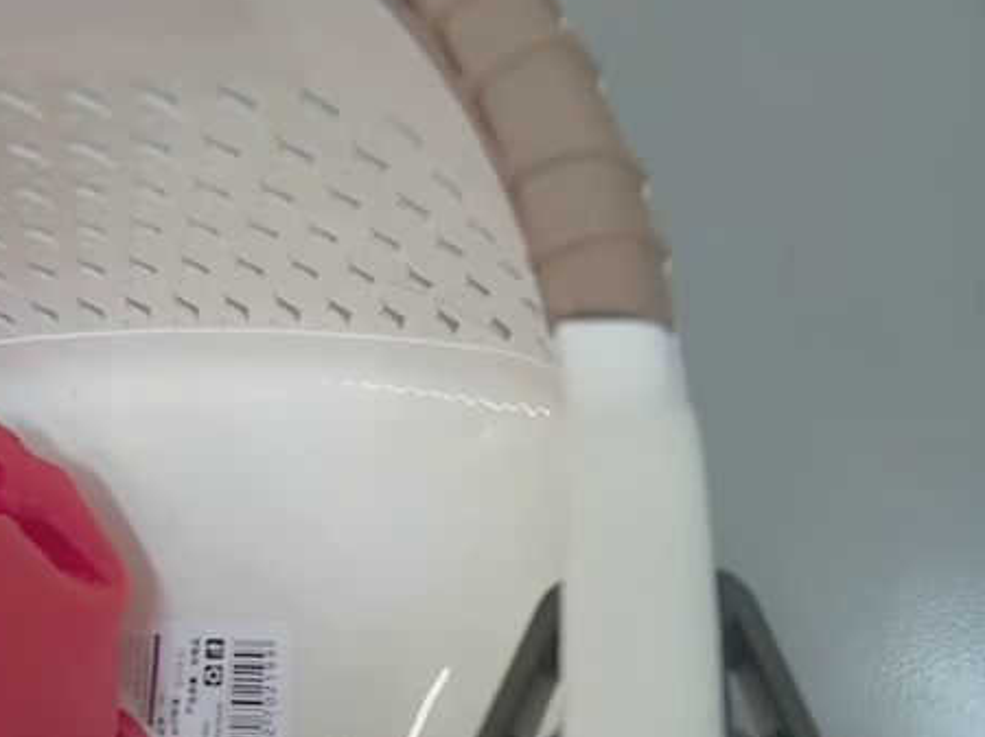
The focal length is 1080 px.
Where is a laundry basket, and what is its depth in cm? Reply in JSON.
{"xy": [3, 57], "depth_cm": 15.0}
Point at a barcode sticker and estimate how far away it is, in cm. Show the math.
Position in the image: (209, 670)
Edges: (147, 722), (285, 722)
Size in pixels = 285 - 147 = 138 px
Real size: about 2.9 cm
Depth = focal length * real size / size in pixels = 1080 * 2.9 / 138 = 22.7 cm
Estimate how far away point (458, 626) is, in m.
0.219
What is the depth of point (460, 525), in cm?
22.2
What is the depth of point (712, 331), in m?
0.226
